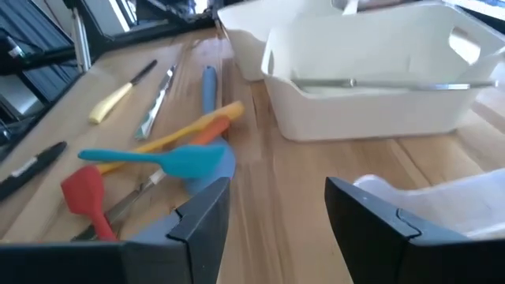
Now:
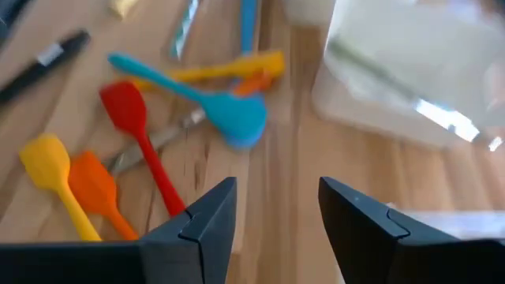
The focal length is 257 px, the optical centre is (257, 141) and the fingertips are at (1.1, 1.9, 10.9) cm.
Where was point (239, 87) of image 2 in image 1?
[199, 139]
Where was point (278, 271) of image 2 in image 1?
out of view
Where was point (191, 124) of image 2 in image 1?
[150, 185]
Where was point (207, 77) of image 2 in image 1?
[169, 142]
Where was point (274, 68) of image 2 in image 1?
[232, 114]
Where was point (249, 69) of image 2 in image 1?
[207, 122]
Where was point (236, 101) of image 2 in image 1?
[192, 148]
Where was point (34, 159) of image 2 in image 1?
out of view
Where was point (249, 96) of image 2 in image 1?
[210, 143]
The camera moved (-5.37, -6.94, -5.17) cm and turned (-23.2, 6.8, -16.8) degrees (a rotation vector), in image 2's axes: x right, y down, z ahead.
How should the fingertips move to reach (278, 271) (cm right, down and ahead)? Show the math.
Match in image 1: out of view, so can't triangulate
Depth ≈ 23.2 cm
Right of the camera ≈ 2.0 cm
Down from the camera ≈ 11.9 cm
Offset = (right, down, depth) − fingertips = (2.0, 11.9, 23.2) − (1.1, 1.9, 10.9) = (0.9, 10.0, 12.3) cm
If I closed now, would that point be between the fingertips? no
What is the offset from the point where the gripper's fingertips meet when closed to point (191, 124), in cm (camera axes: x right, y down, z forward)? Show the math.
Match in image 1: (150, 185)
Lens distortion: small
Without the rotation = (150, 185) rotated by (23.2, -6.8, 16.8) degrees = (114, 38)
Parallax in y = 38 − 124 = -86 px
Pixels from centre = 38 − 141 = -103 px
Depth = (focal length × move down − pixels from centre × move ahead) / parallax = (257 × (-6.94) − (-103) × (-5.17)) / (-86) = (-1783.58 − 532.51) / (-86) = -2316.09 / (-86) = 26.9 cm
Right of the camera = (x − centre x) × depth / focal length = (191 − 257) × 26.9 / 257 = -6.9 cm
Down from the camera = (y − centre y) × depth / focal length = (124 − 141) × 26.9 / 257 = -1.8 cm
Offset = (right, down, depth) − fingertips = (-6.9, -1.8, 26.9) − (1.1, 1.9, 10.9) = (-8.0, -3.7, 16.0) cm
If I closed now, would that point be between the fingertips? no
